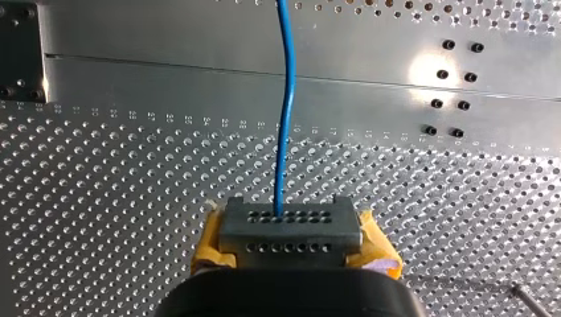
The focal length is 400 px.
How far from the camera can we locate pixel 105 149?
1.462ft

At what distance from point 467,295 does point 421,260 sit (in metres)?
0.081

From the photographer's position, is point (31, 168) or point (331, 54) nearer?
point (331, 54)

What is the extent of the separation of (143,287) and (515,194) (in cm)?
46.1

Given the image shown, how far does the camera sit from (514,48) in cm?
41.4

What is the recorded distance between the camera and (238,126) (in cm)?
43.8

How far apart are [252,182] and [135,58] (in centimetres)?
18.1

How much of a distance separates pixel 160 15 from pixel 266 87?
0.128m

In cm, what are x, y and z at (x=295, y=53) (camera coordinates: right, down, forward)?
(1.4, -12.1, 41.3)

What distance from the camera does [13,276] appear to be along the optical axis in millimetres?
495

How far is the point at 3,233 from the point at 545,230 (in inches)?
25.53

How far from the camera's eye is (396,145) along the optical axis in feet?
1.463

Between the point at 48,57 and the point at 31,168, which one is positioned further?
the point at 31,168

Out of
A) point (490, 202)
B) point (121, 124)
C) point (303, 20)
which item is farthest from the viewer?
point (490, 202)

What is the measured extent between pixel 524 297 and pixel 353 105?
1.052ft

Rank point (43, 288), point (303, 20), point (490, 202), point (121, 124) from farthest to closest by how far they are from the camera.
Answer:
point (43, 288) → point (490, 202) → point (121, 124) → point (303, 20)

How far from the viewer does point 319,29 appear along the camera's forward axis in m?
0.408

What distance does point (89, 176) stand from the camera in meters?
0.456

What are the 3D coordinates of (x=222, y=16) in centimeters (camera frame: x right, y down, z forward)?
(-6.0, -15.5, 40.3)

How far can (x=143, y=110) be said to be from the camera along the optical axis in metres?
0.432

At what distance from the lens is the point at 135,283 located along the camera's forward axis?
1.633 ft

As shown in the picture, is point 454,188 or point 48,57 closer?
point 48,57

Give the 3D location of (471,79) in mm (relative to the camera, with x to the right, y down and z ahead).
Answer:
(199, -94, 420)
